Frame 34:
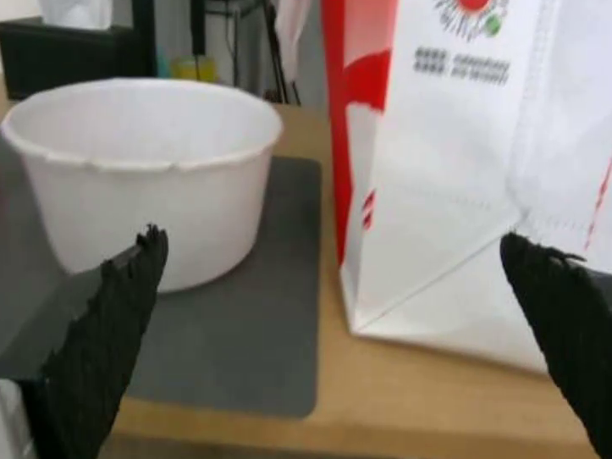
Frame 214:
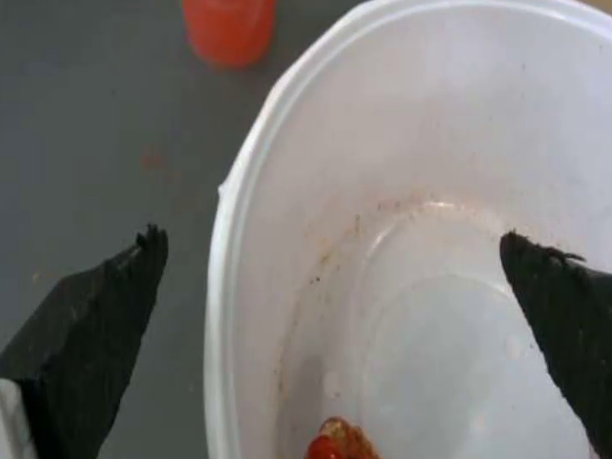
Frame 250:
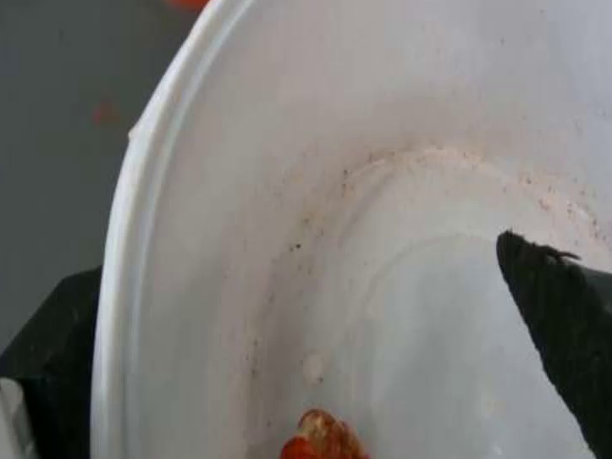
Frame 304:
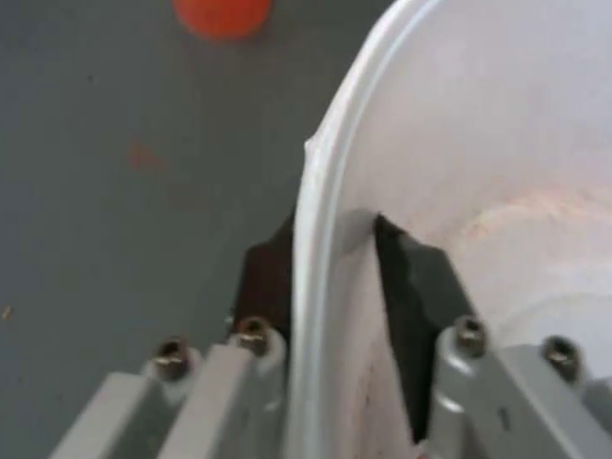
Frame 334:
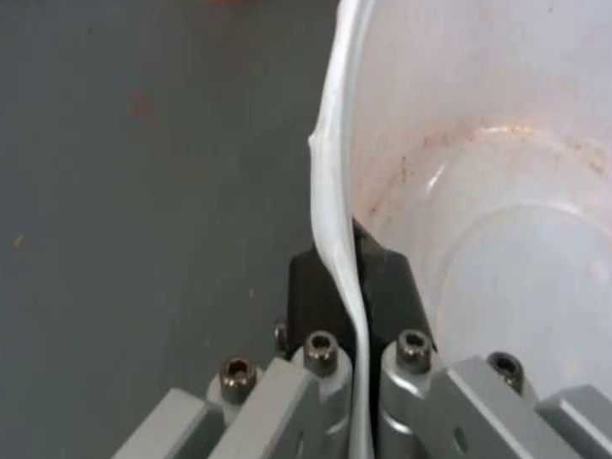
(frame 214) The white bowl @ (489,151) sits 0.21 m from the camera.
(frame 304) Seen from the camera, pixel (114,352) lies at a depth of 0.15 m.
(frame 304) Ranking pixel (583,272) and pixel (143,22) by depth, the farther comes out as pixel (143,22).
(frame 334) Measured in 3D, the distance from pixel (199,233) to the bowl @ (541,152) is 0.16 m.
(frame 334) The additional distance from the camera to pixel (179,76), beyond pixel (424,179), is 0.03 m.
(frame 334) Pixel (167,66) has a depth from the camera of 0.21 m.
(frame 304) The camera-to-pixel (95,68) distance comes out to 0.20 m.
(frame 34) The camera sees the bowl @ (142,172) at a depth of 0.28 m.
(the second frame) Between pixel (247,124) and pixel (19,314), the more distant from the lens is pixel (247,124).
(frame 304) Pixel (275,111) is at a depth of 0.20 m.
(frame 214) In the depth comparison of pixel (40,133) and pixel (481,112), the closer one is pixel (481,112).
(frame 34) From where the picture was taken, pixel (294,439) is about 0.27 m away.
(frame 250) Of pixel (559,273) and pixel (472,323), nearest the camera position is pixel (559,273).
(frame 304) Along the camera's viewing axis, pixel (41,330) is 0.15 m out.
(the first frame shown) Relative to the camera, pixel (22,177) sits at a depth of 0.48 m.
